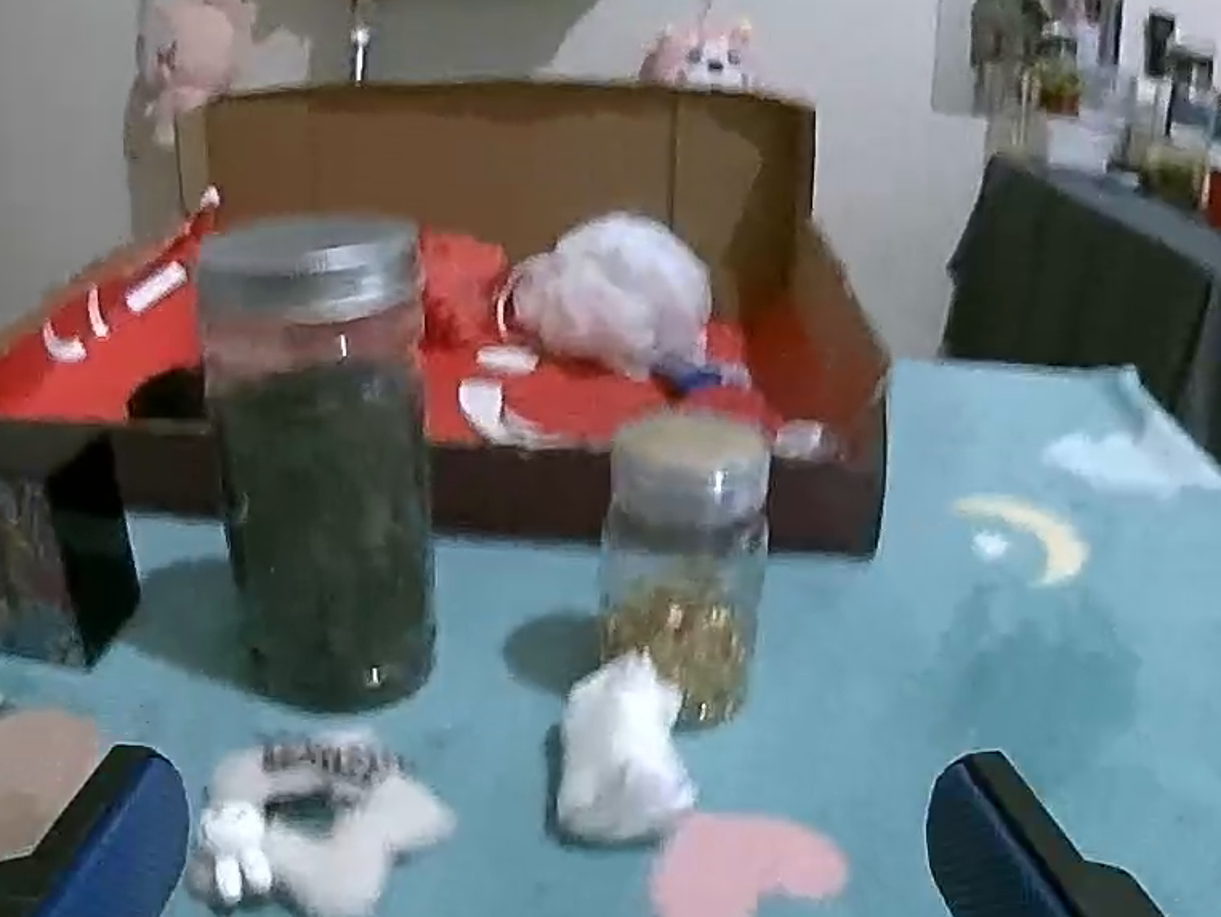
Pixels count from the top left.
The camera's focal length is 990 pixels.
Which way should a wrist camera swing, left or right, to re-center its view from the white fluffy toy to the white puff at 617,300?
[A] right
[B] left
[A] right
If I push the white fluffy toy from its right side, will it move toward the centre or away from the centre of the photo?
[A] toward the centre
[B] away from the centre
[B] away from the centre
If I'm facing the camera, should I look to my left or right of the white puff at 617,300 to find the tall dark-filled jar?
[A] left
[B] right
[B] right
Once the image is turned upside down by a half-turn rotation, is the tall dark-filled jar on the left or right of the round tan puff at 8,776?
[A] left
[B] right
[A] left
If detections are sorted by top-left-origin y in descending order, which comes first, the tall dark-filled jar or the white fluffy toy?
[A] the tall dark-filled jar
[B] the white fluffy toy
[B] the white fluffy toy
